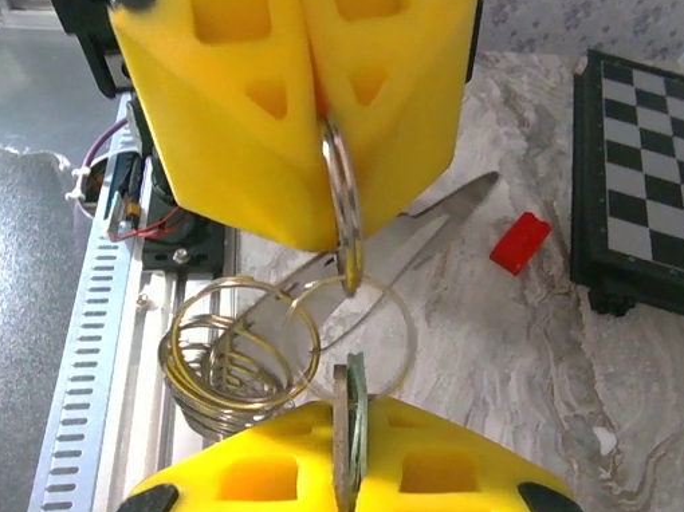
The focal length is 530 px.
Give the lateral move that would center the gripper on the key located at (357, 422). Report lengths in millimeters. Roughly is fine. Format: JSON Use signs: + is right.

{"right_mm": 1}

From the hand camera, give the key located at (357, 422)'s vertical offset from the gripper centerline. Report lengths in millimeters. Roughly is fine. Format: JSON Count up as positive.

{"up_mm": 16}

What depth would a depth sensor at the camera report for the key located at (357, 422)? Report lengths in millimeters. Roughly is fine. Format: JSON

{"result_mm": 73}

